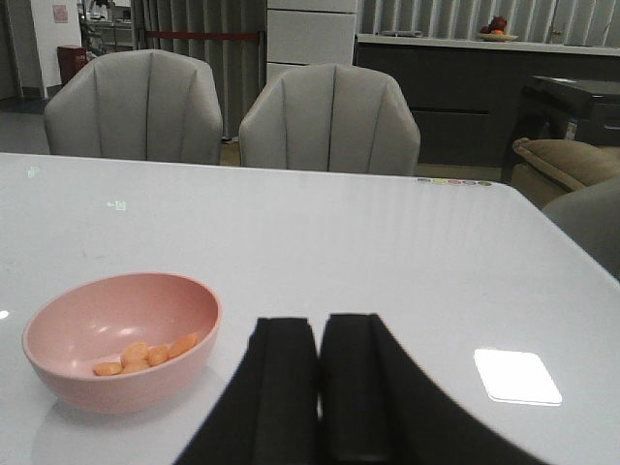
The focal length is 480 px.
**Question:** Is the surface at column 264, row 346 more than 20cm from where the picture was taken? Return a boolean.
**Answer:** False

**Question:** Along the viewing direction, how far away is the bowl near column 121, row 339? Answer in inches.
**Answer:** The depth is 15.3in.

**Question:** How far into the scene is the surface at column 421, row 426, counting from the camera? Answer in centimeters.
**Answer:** Roughly 7.3cm.

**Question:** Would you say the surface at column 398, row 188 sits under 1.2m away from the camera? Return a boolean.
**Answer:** True

